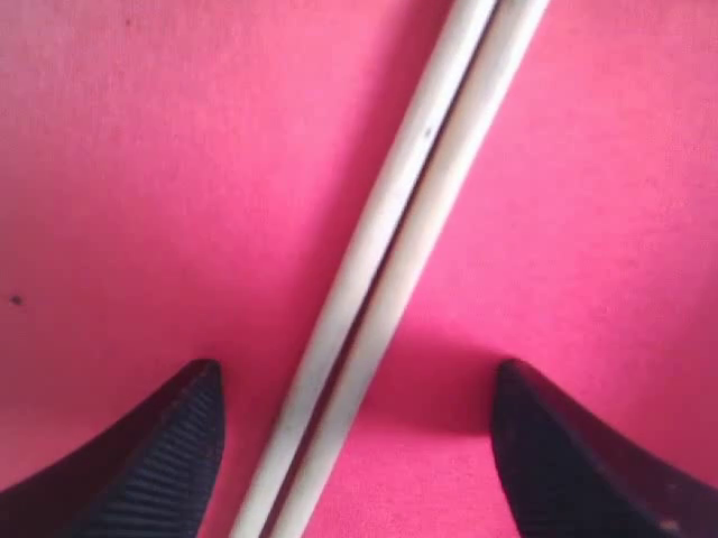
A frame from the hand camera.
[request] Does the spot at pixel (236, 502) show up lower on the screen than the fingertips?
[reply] Yes.
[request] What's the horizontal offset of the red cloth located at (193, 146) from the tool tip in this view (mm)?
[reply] 31 millimetres left, roughly.
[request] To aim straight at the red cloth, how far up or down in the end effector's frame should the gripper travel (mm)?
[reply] Should be 55 millimetres up.
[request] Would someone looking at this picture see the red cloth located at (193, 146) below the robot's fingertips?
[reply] No.
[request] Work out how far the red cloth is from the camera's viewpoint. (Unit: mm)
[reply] About 102 millimetres from the camera.
